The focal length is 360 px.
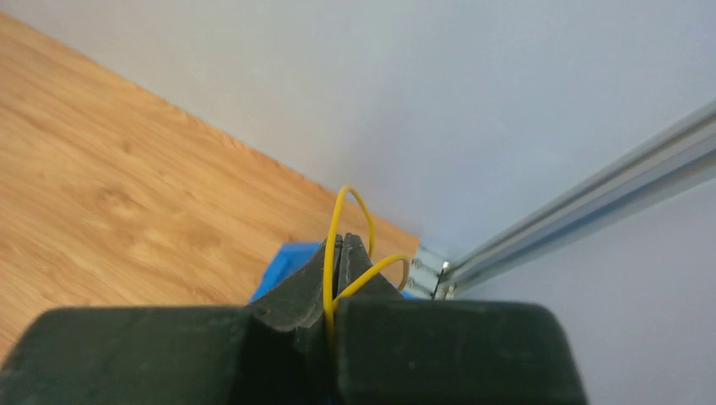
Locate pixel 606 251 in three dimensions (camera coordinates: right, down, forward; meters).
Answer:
(0.198, 0.040, 0.282)

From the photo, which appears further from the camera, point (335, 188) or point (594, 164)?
point (335, 188)

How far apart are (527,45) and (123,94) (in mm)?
506

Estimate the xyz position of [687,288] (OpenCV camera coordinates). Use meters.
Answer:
(0.193, 0.051, 0.208)

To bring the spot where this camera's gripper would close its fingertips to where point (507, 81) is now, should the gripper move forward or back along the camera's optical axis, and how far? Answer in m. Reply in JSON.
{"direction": "forward", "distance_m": 0.120}

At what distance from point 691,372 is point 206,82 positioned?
48.8 centimetres

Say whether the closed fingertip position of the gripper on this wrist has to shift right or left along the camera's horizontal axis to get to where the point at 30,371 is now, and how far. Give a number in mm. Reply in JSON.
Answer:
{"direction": "left", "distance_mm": 21}

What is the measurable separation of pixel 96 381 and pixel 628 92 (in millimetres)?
303

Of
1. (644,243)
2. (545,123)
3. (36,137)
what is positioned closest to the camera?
(644,243)

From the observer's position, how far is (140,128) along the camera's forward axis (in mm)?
480

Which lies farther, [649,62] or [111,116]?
[111,116]

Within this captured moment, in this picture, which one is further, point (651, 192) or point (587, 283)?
point (587, 283)

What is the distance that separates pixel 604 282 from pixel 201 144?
0.473m

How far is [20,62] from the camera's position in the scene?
48.2 cm

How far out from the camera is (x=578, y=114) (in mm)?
264

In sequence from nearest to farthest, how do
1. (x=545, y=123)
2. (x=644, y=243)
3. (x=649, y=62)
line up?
(x=649, y=62)
(x=644, y=243)
(x=545, y=123)

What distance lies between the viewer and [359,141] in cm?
39.8

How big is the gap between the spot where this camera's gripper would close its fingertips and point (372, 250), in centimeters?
33.3

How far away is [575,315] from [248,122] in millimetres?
405

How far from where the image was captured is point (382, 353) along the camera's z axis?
3.1cm

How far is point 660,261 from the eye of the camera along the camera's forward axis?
0.233 metres

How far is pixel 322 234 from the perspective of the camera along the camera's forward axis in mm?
475

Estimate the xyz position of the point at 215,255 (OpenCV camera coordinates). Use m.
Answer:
(-0.165, 0.066, 0.431)

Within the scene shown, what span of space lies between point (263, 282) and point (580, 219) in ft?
1.005

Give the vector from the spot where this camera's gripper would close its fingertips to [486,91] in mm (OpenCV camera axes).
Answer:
(110, -103, 134)

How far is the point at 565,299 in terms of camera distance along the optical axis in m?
0.298

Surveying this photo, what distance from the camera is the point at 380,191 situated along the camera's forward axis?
0.458 m
